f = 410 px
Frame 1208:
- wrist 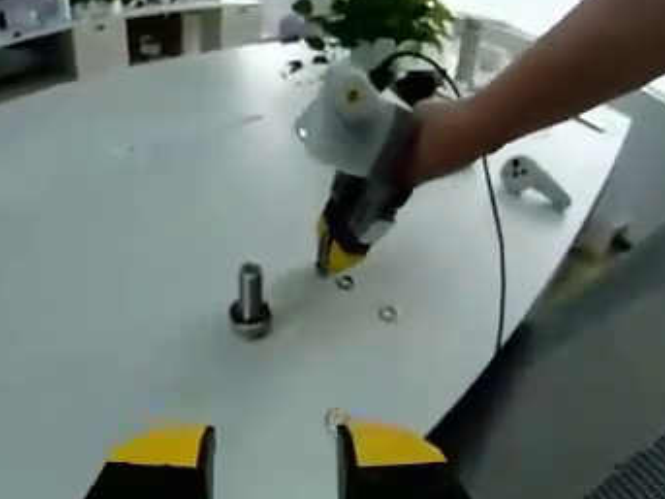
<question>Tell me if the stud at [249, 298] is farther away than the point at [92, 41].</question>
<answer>Nope</answer>
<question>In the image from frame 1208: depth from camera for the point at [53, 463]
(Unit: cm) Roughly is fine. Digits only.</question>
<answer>23</answer>
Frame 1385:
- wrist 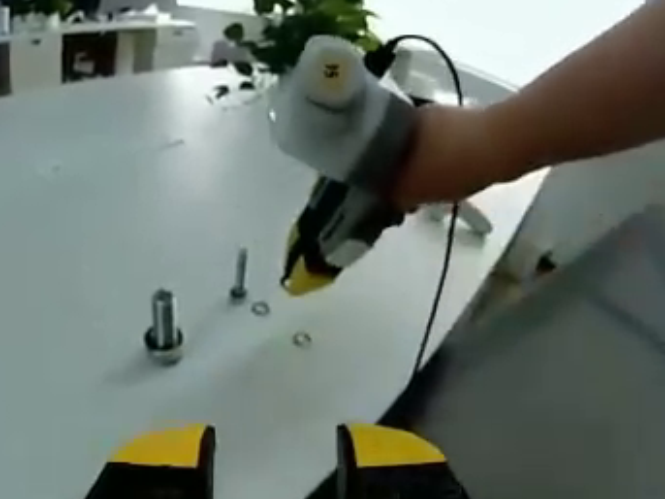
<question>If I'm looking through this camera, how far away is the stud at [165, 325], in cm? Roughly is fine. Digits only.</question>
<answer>32</answer>
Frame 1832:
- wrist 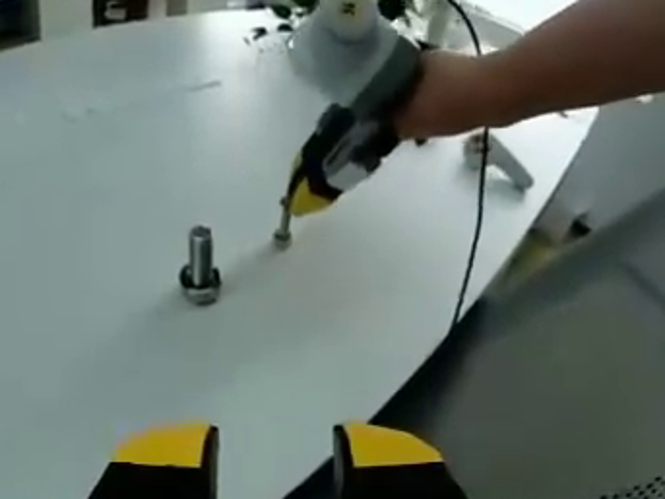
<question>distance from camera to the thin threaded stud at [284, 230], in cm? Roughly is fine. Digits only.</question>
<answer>41</answer>
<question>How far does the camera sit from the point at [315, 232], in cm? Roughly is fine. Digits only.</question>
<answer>44</answer>
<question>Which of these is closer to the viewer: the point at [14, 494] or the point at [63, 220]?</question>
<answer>point at [14, 494]</answer>
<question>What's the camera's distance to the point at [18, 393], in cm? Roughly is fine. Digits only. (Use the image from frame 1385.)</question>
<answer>25</answer>
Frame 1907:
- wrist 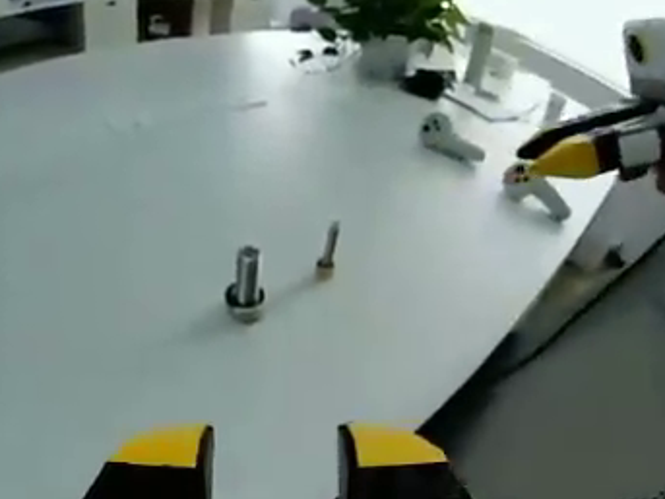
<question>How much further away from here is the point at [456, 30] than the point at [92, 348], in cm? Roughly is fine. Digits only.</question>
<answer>70</answer>
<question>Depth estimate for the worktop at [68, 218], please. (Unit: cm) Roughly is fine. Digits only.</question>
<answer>41</answer>
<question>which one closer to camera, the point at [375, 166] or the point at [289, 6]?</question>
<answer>point at [375, 166]</answer>
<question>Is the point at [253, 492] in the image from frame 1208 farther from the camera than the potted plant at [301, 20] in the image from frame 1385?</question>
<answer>Nope</answer>
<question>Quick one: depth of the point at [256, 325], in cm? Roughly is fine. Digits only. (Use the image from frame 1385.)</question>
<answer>40</answer>
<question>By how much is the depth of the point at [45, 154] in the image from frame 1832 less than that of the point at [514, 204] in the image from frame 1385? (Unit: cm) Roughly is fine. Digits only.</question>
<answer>41</answer>
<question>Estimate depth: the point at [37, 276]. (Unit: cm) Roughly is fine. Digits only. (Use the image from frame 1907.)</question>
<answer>33</answer>
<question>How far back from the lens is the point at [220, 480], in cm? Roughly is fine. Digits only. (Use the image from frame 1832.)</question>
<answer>24</answer>
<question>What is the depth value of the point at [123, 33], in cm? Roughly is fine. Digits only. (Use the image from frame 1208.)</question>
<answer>250</answer>
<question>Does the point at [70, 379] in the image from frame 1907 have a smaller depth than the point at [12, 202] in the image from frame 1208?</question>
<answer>Yep</answer>
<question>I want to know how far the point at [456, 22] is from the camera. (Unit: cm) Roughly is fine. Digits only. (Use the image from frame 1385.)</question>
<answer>232</answer>
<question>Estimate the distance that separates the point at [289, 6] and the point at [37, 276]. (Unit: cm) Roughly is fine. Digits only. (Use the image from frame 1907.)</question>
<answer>412</answer>
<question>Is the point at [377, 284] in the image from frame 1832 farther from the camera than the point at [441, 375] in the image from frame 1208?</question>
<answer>Yep</answer>
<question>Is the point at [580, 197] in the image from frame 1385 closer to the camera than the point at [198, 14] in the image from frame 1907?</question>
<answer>Yep</answer>
